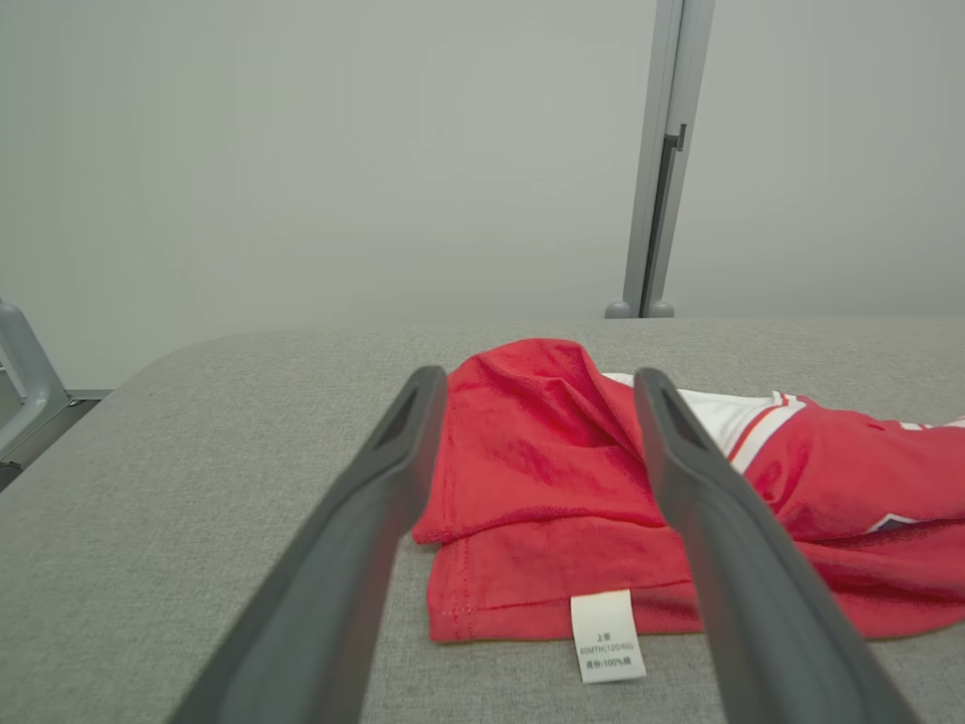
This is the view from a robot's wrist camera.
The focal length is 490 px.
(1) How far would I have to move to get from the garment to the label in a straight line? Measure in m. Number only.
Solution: 0.084
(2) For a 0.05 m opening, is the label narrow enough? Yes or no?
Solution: Yes.
